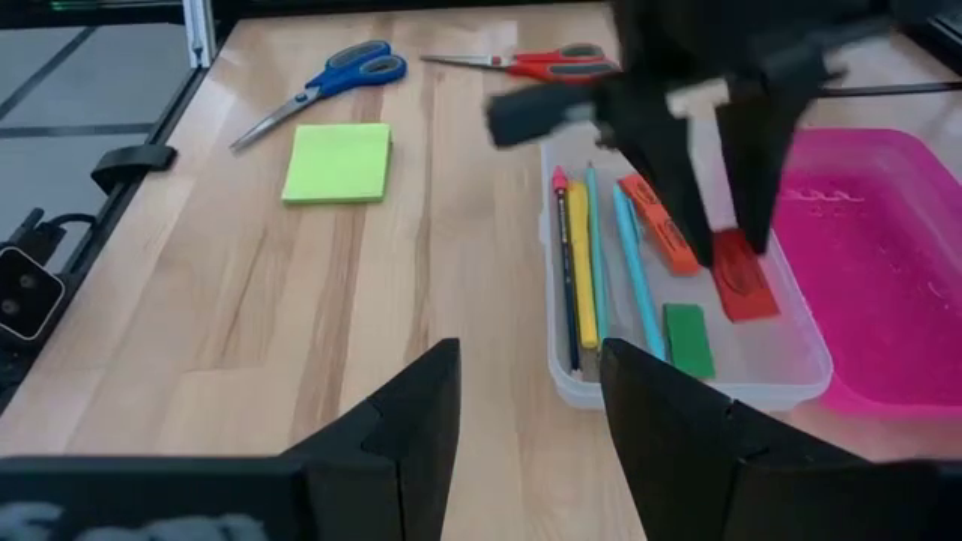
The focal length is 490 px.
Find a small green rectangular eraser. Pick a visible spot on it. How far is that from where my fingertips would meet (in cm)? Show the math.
Where the fingertips would meet: pixel (529, 354), depth ≈ 10.9 cm
Small green rectangular eraser: pixel (689, 352), depth ≈ 26.7 cm
Forward = object depth − fingertip depth = 26.7 − 10.9 = 15.8 cm
Right of the fingertips ≈ 10.3 cm
Down from the fingertips ≈ 2.6 cm
Total distance = √(forward² + right² + down²) = √(15.8² + 10.3² + 2.6²) = 19.0 cm
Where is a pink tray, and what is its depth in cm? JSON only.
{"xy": [869, 202], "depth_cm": 34.9}
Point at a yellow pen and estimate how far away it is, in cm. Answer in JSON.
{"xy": [576, 188], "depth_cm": 34.8}
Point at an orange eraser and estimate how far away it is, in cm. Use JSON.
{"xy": [666, 245], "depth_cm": 31.3}
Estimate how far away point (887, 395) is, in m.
0.26
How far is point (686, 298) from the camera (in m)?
0.30
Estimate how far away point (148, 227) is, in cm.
35.5
